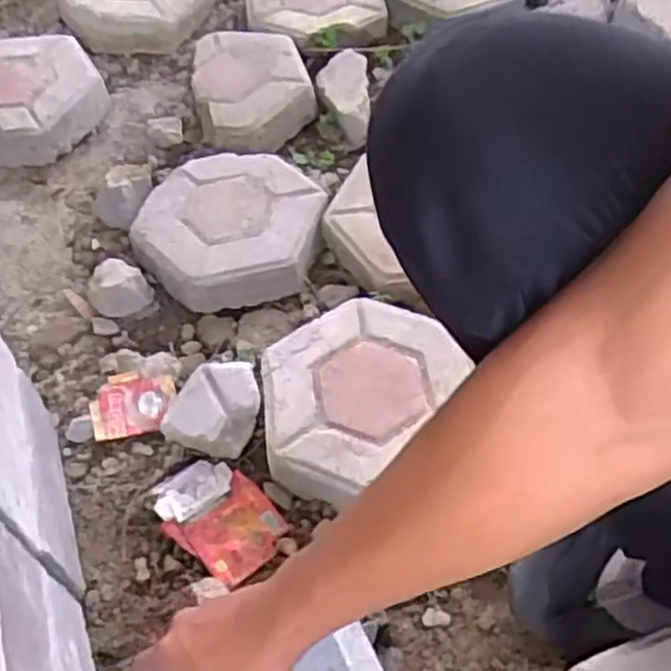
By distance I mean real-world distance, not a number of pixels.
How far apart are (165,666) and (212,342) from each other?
1.282 ft

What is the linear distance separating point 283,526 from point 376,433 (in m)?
0.12

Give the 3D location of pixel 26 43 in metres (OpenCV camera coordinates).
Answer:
(-0.400, -0.377, 1.010)

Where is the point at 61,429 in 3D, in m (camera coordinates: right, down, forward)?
(-0.271, 0.093, 0.788)

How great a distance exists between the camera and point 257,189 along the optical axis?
0.88 metres

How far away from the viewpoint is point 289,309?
2.801 ft

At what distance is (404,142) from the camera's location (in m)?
0.34

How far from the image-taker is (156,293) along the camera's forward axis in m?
0.87

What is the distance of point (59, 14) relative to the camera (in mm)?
1117

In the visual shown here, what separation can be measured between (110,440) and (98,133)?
44.8 cm

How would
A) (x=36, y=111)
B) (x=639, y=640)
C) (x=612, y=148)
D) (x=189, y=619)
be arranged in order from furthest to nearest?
(x=36, y=111) > (x=639, y=640) > (x=189, y=619) > (x=612, y=148)

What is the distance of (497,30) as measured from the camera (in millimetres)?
323

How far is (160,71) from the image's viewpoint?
3.479 ft

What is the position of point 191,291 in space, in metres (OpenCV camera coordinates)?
(-0.152, -0.047, 0.832)

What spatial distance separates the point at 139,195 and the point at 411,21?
484 mm

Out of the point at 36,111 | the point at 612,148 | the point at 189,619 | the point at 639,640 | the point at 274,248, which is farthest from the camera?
the point at 36,111

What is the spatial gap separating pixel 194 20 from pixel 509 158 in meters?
0.90

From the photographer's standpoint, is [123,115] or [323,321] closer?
[323,321]

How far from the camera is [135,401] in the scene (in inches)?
30.43

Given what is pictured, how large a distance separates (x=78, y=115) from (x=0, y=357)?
414 millimetres

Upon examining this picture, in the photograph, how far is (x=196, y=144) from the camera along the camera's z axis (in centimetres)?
99.3

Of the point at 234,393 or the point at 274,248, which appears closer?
the point at 234,393
